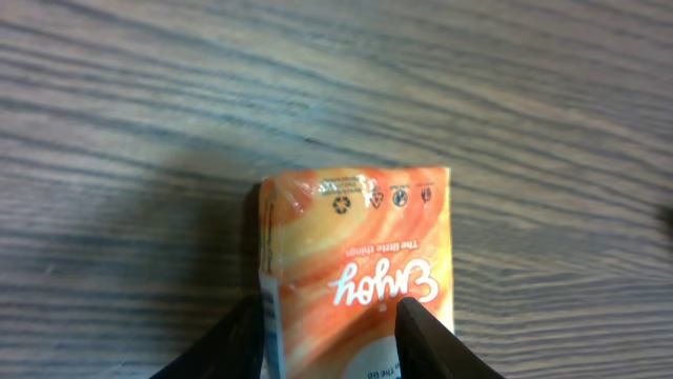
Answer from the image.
<question>between the orange pack @ x=363, y=263 and the spot at pixel x=450, y=21 which is further from camera</question>
<answer>the spot at pixel x=450, y=21</answer>
<question>Which one is closer to the lens, the spot at pixel x=223, y=111 or the spot at pixel x=658, y=180, in this image?</question>
<answer>the spot at pixel x=223, y=111</answer>
<question>From where the camera is, is the spot at pixel x=504, y=302 the more distant one compared to the spot at pixel x=225, y=52? Return a boolean.</question>
<answer>true</answer>
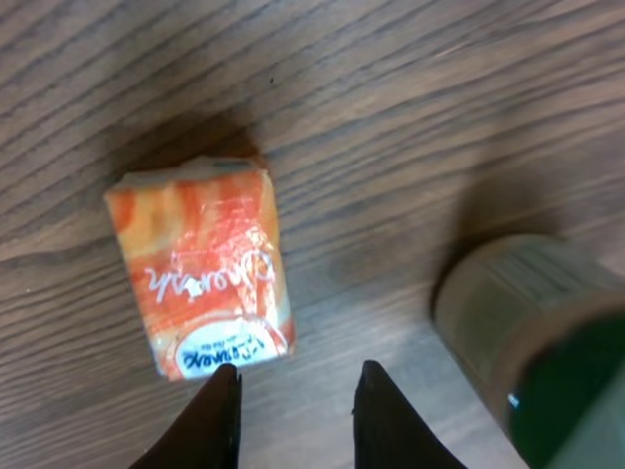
<question>between the spot at pixel x=449, y=216 and the spot at pixel x=97, y=175 which is further from camera</question>
<answer>the spot at pixel x=449, y=216</answer>
